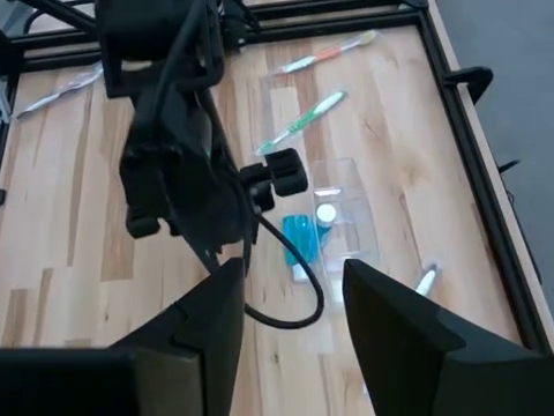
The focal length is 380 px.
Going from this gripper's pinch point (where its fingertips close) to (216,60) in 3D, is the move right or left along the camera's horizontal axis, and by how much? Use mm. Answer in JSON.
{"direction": "left", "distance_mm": 48}

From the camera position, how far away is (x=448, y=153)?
575 millimetres

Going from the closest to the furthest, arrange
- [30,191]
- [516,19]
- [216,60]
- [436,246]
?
1. [216,60]
2. [436,246]
3. [30,191]
4. [516,19]

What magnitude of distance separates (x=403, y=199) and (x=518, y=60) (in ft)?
5.481

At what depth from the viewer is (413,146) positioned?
58.1cm

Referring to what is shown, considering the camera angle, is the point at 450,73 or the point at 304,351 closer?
the point at 304,351

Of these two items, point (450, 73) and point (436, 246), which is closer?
point (436, 246)

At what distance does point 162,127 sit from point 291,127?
39.5 centimetres

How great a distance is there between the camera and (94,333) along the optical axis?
0.484 metres

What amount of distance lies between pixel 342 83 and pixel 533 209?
4.021 ft

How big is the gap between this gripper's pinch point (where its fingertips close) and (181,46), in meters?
0.204

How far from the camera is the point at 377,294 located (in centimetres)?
8.1

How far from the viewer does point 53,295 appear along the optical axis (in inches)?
19.86

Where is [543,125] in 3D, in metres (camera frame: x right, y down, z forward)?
(1.118, -0.347, 1.626)

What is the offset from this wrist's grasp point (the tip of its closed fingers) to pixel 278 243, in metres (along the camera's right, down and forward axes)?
(-0.003, 0.030, 0.418)

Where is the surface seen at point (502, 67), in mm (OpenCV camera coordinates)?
(1029, -641, 1758)

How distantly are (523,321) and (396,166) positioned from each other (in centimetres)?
25.5

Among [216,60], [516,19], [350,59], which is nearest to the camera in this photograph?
[216,60]

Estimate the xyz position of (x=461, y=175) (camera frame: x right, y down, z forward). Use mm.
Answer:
(269, -48, 561)

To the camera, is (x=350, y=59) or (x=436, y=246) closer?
(x=436, y=246)

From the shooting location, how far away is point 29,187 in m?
0.571

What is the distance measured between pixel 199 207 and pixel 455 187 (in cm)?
42.5

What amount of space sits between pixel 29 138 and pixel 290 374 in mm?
561

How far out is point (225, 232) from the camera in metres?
0.304

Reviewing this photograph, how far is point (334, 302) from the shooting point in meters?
0.494

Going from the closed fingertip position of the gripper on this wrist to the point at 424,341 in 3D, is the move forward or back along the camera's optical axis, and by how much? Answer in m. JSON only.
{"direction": "back", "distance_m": 0.046}

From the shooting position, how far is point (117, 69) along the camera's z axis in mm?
260
